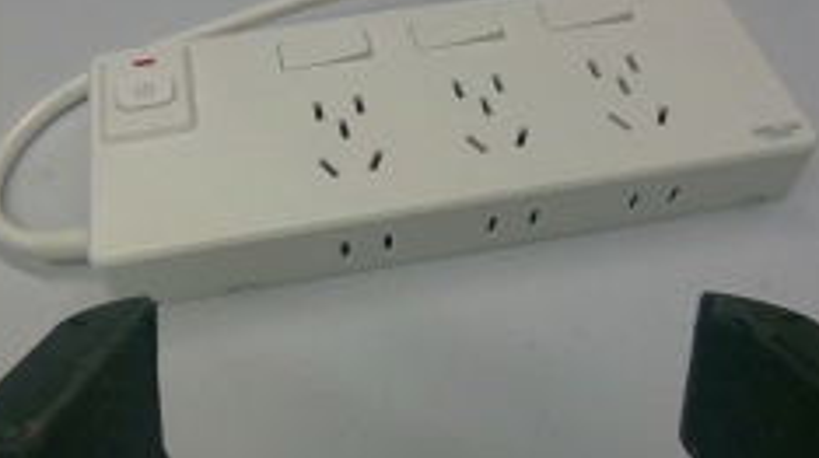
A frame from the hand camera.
Operator: Length of the power strip at (334,148), in millimetres?
Robot: 210 millimeters
Operator: Range to the power strip at (334,148), in millimetres?
Robot: 226 millimeters
